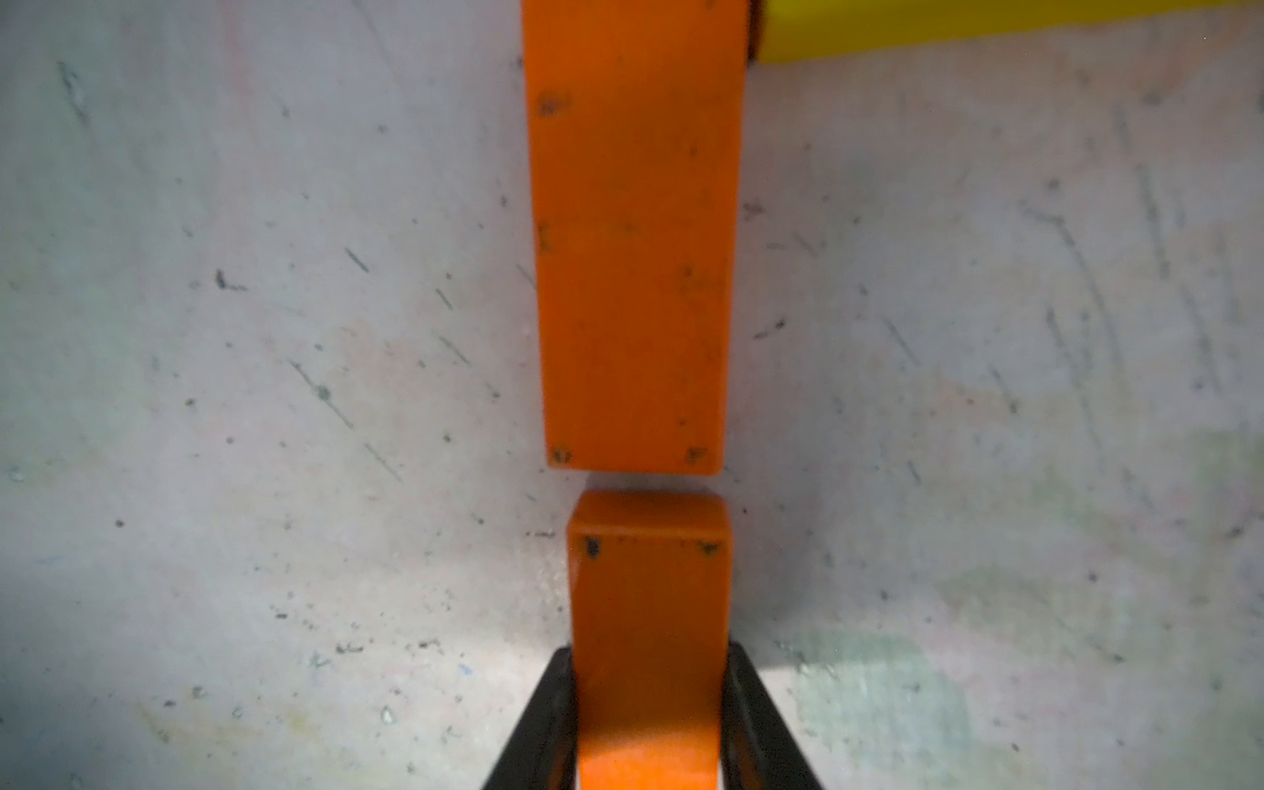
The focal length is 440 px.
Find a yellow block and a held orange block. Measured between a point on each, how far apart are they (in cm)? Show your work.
Yellow block: at (957, 27), depth ≈ 6.2 cm
Held orange block: at (650, 601), depth ≈ 7.9 cm
Offset in the image plane ≈ 9.1 cm
Depth offset = 7.9 − 6.2 = 1.7 cm
Total distance = √(offset in the image plane² + depth offset²) = √(9.1² + 1.7²) = 9.3 cm
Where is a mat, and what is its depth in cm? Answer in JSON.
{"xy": [274, 342], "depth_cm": 9.1}
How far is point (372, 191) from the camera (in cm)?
8.1
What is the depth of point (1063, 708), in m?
0.093
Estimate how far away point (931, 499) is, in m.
0.084
